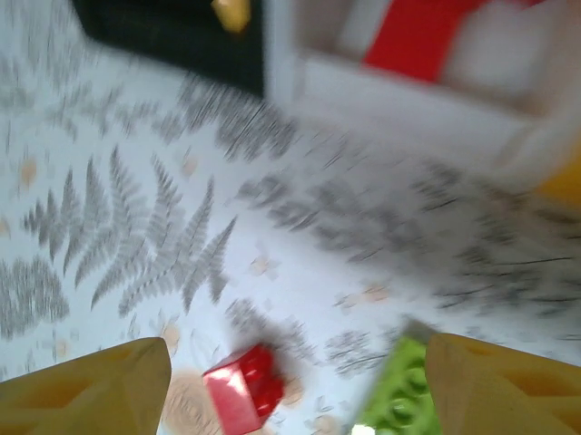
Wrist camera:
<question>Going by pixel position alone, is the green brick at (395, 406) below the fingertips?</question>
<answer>yes</answer>
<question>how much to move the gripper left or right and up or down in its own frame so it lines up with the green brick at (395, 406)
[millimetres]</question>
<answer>46 mm right; 76 mm down</answer>
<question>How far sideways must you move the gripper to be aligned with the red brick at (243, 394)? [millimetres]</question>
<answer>23 mm left</answer>
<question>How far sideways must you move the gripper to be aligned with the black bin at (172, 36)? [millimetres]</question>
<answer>60 mm left</answer>
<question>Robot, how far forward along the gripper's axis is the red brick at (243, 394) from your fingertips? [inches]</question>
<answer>1.6 in</answer>
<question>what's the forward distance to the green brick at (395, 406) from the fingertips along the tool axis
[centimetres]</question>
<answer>4.0 cm</answer>
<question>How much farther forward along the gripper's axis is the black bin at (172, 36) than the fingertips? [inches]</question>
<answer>5.0 in</answer>
